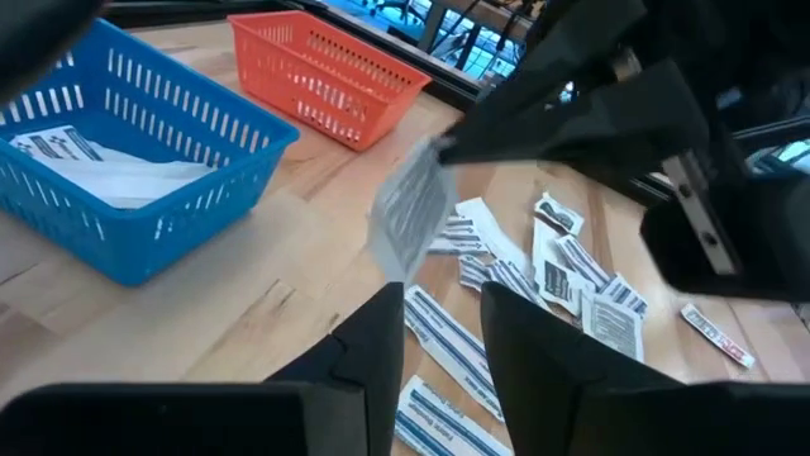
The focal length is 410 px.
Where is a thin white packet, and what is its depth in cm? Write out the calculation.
Pixel: (561, 215)
Edges: (539, 201), (580, 228)
Size in the image = √((580 - 539)² + (228 - 201)²) = 49 px
Physical size ≈ 4.7 cm
Depth = focal length · physical size / size in the image = 410 · 4.7 / 49 = 39.3 cm
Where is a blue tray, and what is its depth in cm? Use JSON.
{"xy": [142, 105], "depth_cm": 25.2}
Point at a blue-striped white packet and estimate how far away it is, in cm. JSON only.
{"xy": [448, 342], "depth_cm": 22.8}
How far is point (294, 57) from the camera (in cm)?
32.0
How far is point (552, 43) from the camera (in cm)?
13.4
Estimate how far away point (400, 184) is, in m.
0.133
